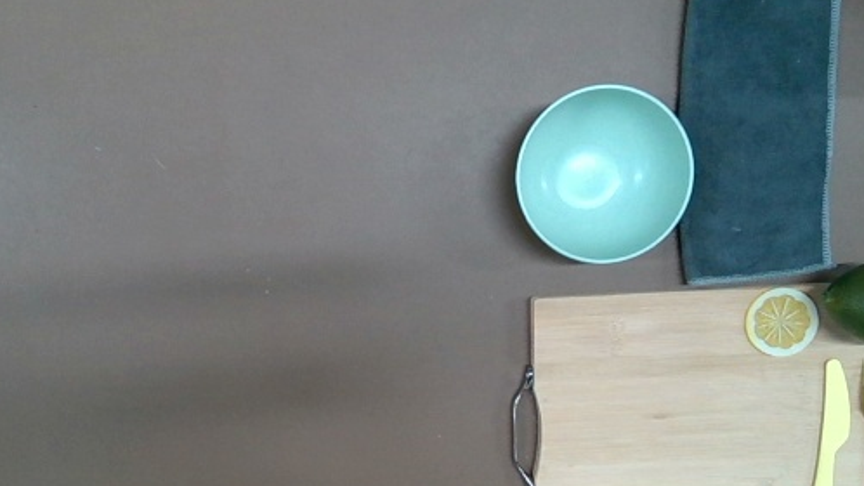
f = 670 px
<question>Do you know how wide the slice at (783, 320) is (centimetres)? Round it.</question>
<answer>roughly 6cm</answer>
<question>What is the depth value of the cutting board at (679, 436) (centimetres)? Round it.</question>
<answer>roughly 57cm</answer>
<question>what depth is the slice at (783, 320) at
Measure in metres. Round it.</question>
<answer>roughly 0.55m</answer>
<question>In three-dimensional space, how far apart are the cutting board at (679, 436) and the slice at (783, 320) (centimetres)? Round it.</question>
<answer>roughly 13cm</answer>
